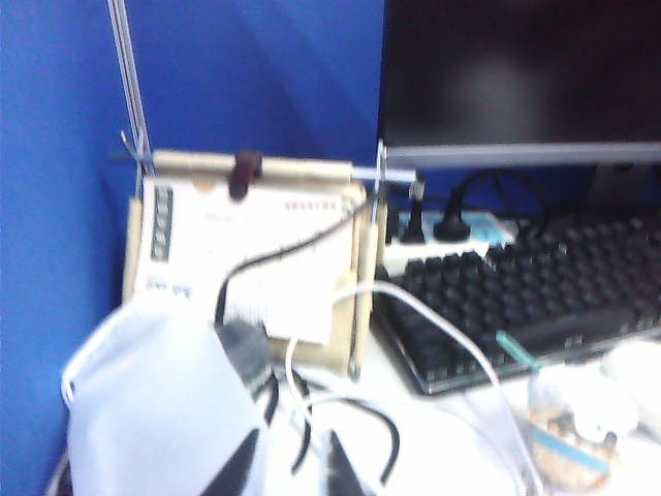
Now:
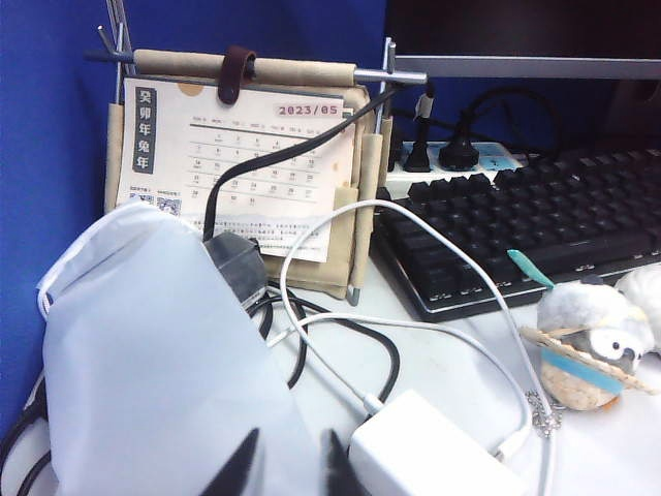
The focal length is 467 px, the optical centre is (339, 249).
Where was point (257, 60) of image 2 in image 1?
[264, 162]
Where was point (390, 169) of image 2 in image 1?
[388, 244]
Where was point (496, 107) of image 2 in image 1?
[486, 181]
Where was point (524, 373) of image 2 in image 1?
[518, 451]
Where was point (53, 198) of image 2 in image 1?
[77, 291]
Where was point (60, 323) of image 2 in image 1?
[83, 412]
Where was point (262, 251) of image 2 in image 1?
[269, 335]
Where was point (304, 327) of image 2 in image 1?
[308, 407]
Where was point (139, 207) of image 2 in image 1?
[158, 301]
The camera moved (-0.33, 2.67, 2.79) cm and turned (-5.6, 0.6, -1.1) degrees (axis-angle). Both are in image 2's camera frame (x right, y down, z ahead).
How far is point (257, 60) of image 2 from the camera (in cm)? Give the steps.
In image 1: (264, 162)
Lens distortion: small
Corrected for the turn = (264, 162) rotated by (5.6, -0.6, 1.1) degrees = (259, 112)
Shift in y = 112 - 60 = 52 px
Pixels from centre = 112 - 249 = -137 px
Depth = (focal length * move down - pixels from centre * move ahead) / shift = (467 * 2.67 - (-137) * 2.79) / 52 = (1246.89 - (-382.23)) / 52 = 1629.12 / 52 = 31.3 cm
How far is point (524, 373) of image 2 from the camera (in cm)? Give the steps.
In image 1: (518, 451)
Lens distortion: small
Corrected for the turn = (518, 451) rotated by (5.6, -0.6, 1.1) degrees = (503, 401)
Shift in y = 401 - 373 = 28 px
Pixels from centre = 401 - 249 = 152 px
Depth = (focal length * move down - pixels from centre * move ahead) / shift = (467 * 2.67 - 152 * 2.79) / 28 = (1246.89 - 424.08) / 28 = 822.81 / 28 = 29.4 cm
